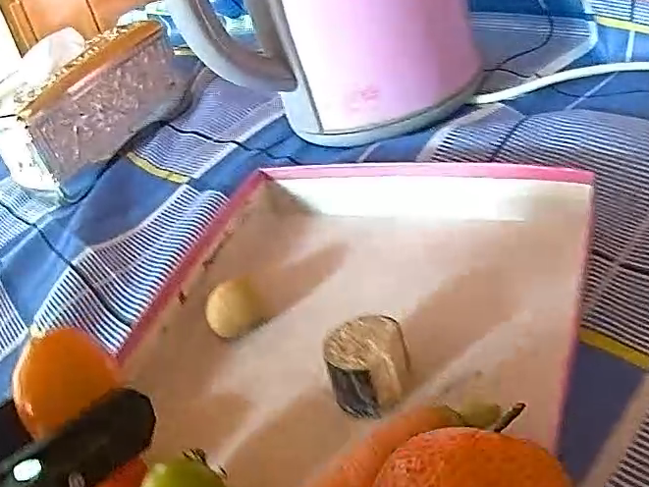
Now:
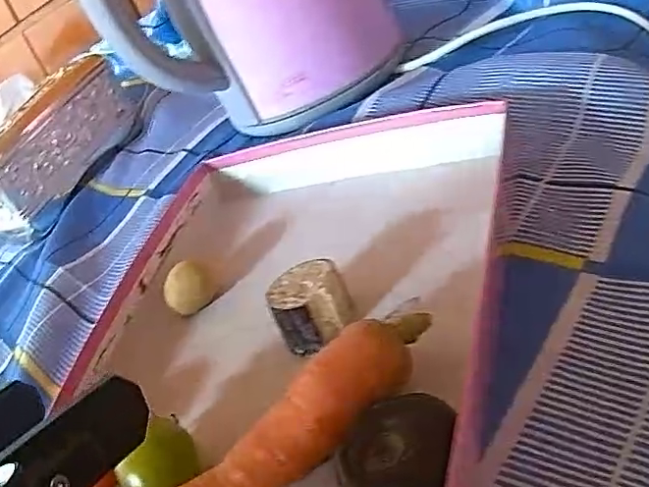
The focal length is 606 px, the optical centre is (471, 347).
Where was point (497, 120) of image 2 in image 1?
[582, 193]
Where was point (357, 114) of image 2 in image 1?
[429, 147]
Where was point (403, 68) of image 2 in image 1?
[477, 100]
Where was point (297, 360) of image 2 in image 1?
[346, 419]
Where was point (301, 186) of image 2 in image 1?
[361, 215]
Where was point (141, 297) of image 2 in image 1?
[180, 309]
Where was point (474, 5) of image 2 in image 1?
[555, 41]
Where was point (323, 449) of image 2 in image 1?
out of view
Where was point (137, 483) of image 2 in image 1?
out of view
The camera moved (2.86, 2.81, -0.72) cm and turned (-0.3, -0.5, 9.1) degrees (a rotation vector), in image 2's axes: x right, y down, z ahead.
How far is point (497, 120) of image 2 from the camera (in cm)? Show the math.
Match in image 1: (582, 193)
Lens distortion: too large to triangulate
Estimated depth: about 27.4 cm
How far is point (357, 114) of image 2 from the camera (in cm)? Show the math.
Match in image 1: (429, 147)
Lens distortion: too large to triangulate
Estimated depth: about 34.8 cm
